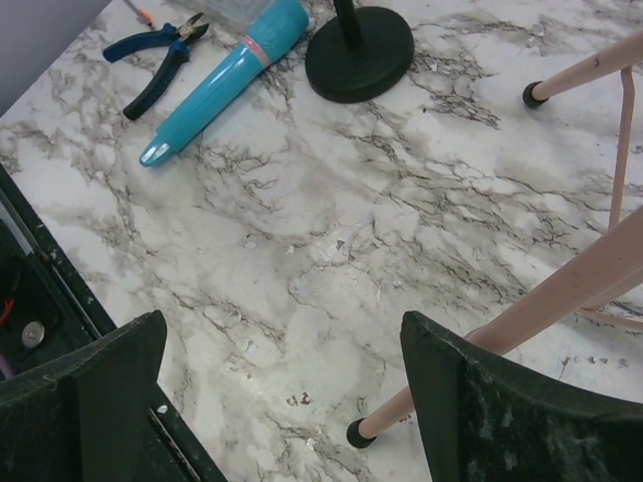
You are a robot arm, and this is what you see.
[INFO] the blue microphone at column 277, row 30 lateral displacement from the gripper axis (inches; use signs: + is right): -0.5
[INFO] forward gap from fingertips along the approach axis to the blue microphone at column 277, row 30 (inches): 15.0
